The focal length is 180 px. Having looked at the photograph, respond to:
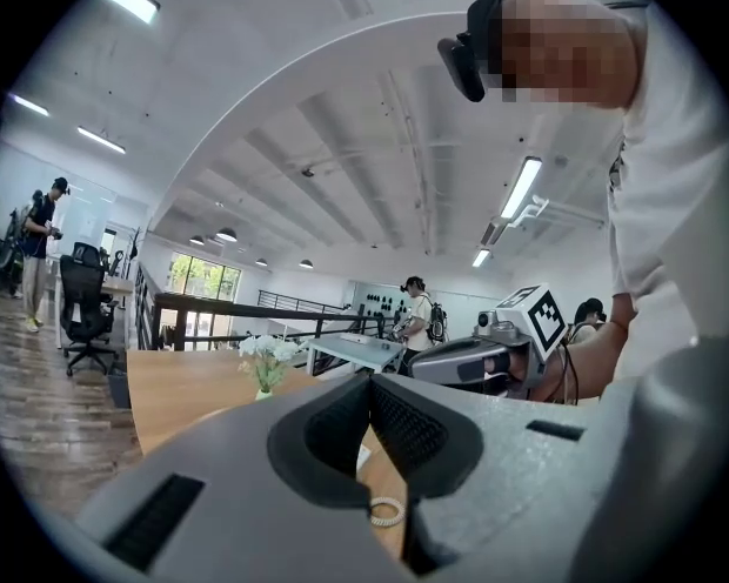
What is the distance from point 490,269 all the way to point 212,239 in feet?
32.68

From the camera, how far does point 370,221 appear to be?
514.3 cm

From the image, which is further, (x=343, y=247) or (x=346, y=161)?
(x=343, y=247)

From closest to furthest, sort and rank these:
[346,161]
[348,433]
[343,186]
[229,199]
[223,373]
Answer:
[348,433] → [223,373] → [346,161] → [343,186] → [229,199]

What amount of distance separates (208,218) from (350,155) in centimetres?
630.8

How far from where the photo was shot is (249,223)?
17.862 feet

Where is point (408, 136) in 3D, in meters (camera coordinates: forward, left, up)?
(1.786, -0.561, 1.960)

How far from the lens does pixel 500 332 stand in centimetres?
17.5

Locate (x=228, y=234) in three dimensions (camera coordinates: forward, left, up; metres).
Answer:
(3.427, 3.154, 1.319)

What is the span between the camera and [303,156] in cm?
284.1

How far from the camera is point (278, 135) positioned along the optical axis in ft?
7.58

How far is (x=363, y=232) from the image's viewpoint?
598.1cm

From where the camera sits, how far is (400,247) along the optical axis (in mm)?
6159

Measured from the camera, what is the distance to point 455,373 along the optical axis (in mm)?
160

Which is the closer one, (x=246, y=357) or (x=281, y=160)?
(x=246, y=357)

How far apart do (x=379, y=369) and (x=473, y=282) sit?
536.4cm

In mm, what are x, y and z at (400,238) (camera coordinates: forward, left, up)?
(5717, -1197, 1788)

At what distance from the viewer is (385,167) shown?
2.83m

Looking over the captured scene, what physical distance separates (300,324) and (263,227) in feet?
12.85

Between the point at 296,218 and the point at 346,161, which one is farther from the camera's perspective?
the point at 296,218

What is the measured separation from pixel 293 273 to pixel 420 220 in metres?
5.25

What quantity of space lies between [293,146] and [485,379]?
155.03 inches

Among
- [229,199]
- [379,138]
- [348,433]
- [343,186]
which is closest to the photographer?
[348,433]
